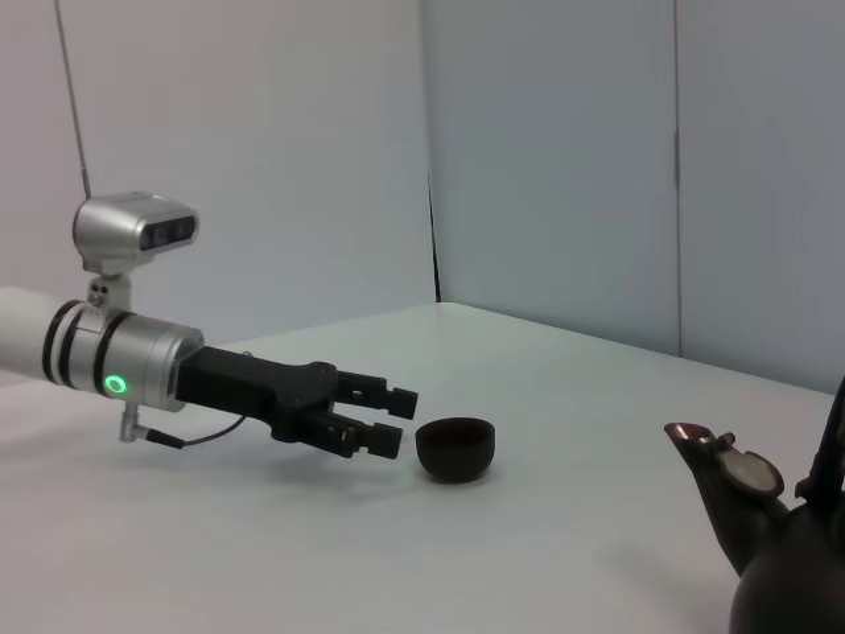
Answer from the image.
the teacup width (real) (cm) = 4.8
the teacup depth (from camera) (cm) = 49.0
